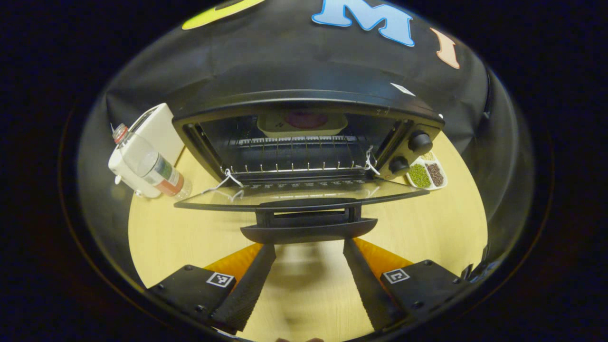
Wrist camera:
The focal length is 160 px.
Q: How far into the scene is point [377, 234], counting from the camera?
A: Roughly 22.2 cm from the viewpoint.
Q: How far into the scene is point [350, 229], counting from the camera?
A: Roughly 10.8 cm from the viewpoint.
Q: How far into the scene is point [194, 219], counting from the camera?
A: Roughly 22.2 cm from the viewpoint.
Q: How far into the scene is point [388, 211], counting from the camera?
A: Roughly 24.3 cm from the viewpoint.
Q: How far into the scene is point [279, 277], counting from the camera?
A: Roughly 18.0 cm from the viewpoint.
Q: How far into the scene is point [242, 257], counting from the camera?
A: Roughly 9.9 cm from the viewpoint.
